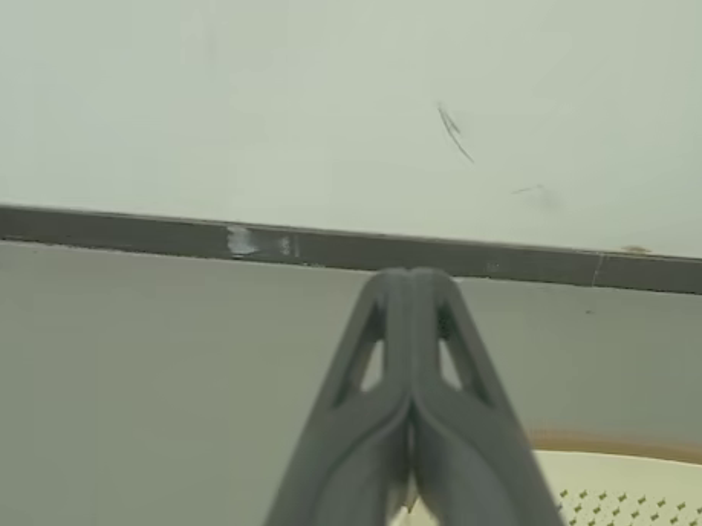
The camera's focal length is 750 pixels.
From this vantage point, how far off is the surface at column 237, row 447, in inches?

Measured from the camera, the surface at column 237, row 447 is 25.3 in away.

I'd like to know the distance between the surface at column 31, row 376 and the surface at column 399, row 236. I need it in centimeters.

As the crow flies, the surface at column 31, row 376 to the surface at column 399, row 236 is 36.9 cm.

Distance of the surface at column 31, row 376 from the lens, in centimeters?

The surface at column 31, row 376 sits 69.9 cm from the camera.

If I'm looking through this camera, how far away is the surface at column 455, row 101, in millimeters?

The surface at column 455, row 101 has a depth from the camera of 642 mm.

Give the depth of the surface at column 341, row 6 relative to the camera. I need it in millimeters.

The surface at column 341, row 6 appears at a camera distance of 593 mm.

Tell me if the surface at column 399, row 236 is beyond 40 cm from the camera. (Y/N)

Y

